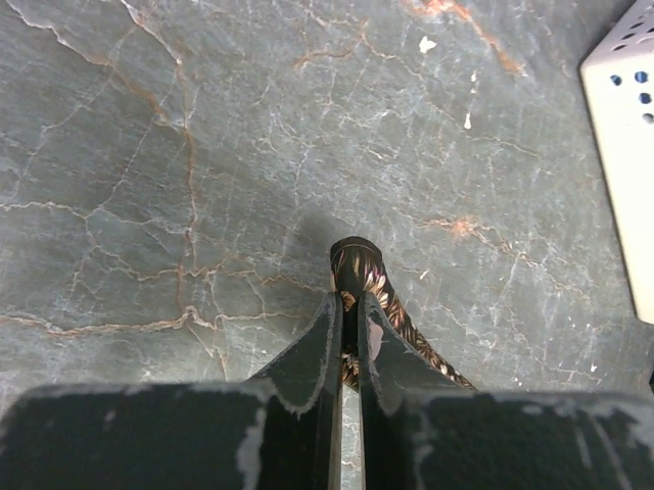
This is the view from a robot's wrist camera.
What is the distance between the camera and the surface at 286,243 (inches)? No need to be exact. Digits only.

7

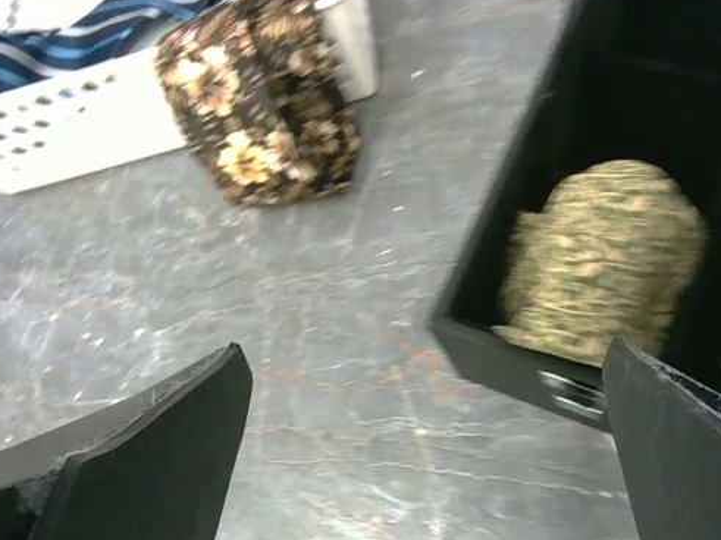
What is the distance between the camera and the surface at 389,170 (inches)? No need to be exact. Digits only.

15

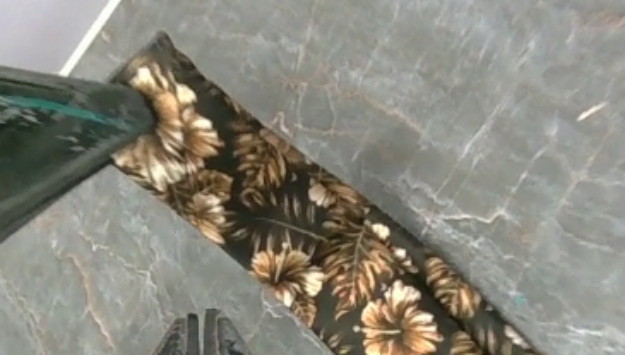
What is the distance between the camera and the surface at 384,103 (inches)? No need to be exact. Digits only.

10

